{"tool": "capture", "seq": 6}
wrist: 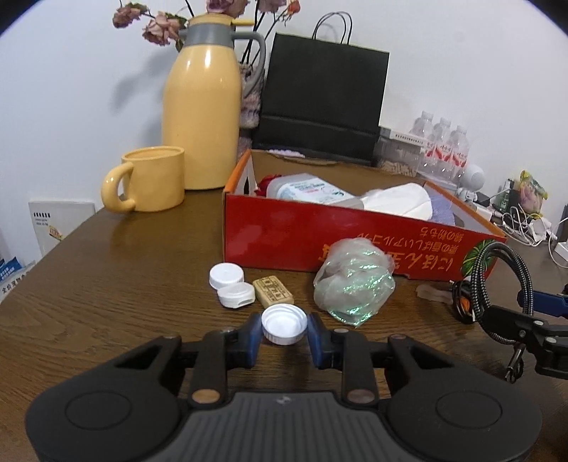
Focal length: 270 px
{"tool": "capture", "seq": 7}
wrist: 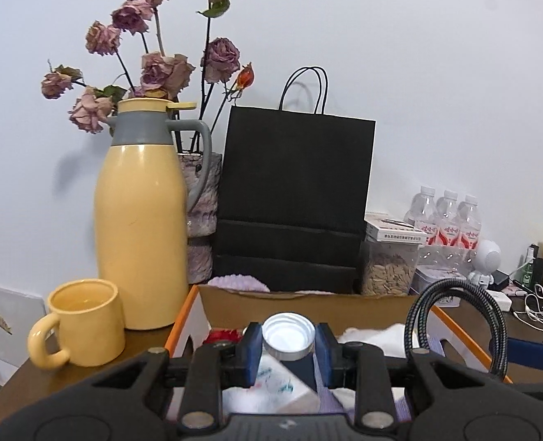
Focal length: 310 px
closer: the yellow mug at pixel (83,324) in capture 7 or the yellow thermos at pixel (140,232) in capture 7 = The yellow mug.
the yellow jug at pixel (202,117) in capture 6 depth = 0.35 m.
